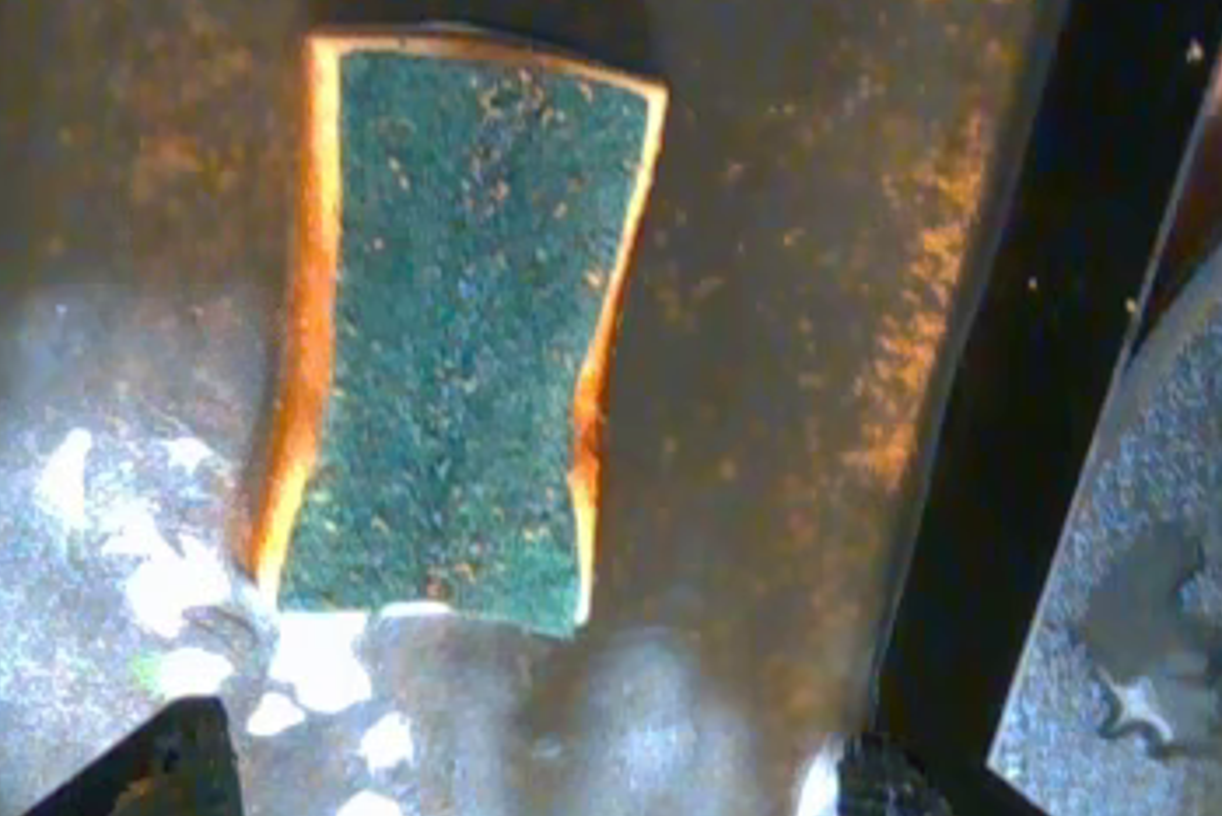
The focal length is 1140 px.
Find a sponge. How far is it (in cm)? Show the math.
Pixel: (481, 141)
Edge pixels: (428, 595), (490, 35)
Span in the image = √((490 − 428)² + (595 − 35)²) = 563 px
Real span ≈ 8.6 cm
Depth = focal length × real span ÷ span in the image = 1140 × 8.6 ÷ 563 = 17.4 cm
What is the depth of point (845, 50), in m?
0.190
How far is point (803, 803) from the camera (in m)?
0.225
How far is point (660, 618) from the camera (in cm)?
21.1
